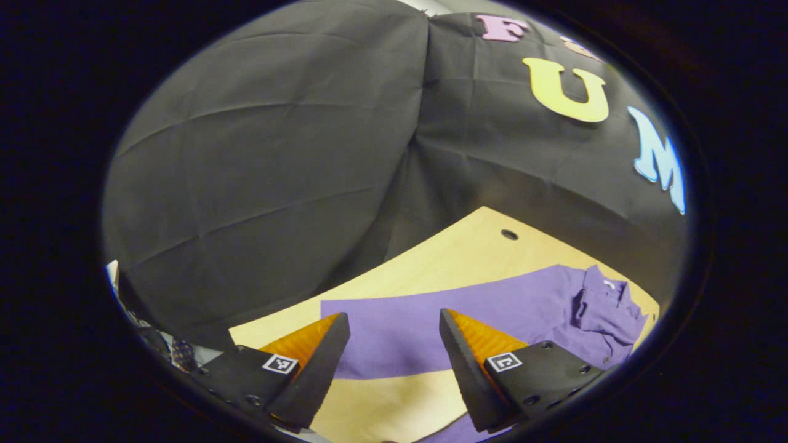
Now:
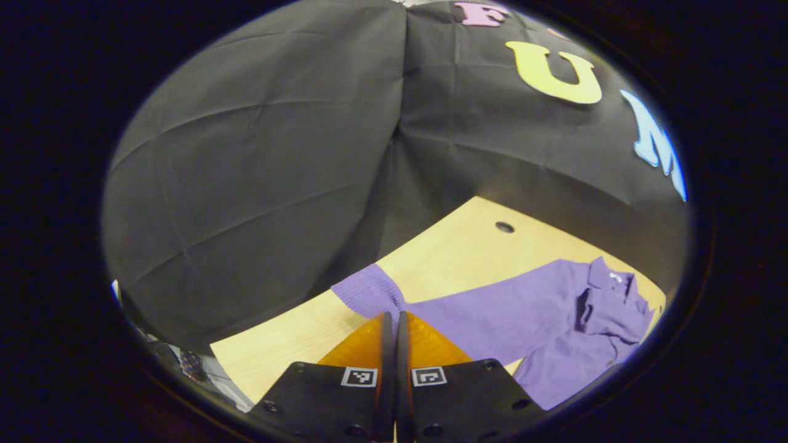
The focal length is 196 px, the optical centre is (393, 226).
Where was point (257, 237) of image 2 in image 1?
[274, 231]
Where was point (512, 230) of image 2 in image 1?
[516, 238]
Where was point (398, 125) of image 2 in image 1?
[414, 134]
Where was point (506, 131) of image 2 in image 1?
[516, 146]
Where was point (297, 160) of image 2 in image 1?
[319, 161]
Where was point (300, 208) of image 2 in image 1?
[318, 207]
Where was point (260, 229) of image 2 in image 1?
[278, 223]
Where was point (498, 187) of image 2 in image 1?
[505, 199]
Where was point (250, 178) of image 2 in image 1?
[273, 174]
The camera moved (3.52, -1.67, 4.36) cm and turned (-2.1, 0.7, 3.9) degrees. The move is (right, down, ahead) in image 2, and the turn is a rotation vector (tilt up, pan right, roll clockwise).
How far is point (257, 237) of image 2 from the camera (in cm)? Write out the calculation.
Same point in image 1: (274, 231)
Lens distortion: too large to triangulate
Depth by eye ≈ 53.3 cm
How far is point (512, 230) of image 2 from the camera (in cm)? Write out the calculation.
Same point in image 1: (516, 238)
Lens distortion: too large to triangulate
Depth by eye ≈ 45.4 cm
